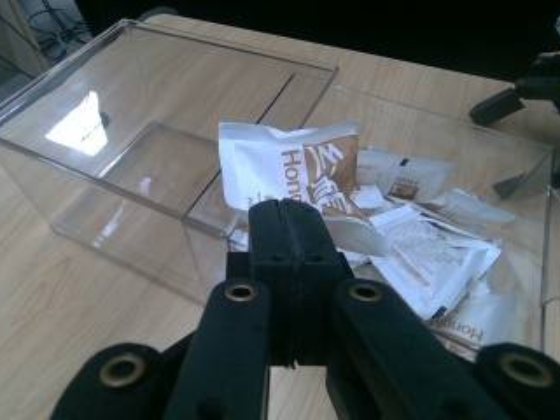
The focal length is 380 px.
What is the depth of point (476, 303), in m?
0.202
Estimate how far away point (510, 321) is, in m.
0.188
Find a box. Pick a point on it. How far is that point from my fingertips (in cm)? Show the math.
Where the fingertips would meet: at (276, 231), depth: about 11.2 cm
Box: at (100, 137), depth: about 33.7 cm
Ahead = object depth - fingertip depth = 33.7 - 11.2 = 22.5 cm
Right of the fingertips: about -13.5 cm
Down from the fingertips: about -7.1 cm
Straight-line distance = sqrt(ahead^2 + right^2 + down^2) = sqrt(22.5^2 + (-13.5)^2 + (-7.1)^2) = 27.2 cm
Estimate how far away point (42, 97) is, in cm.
26.5
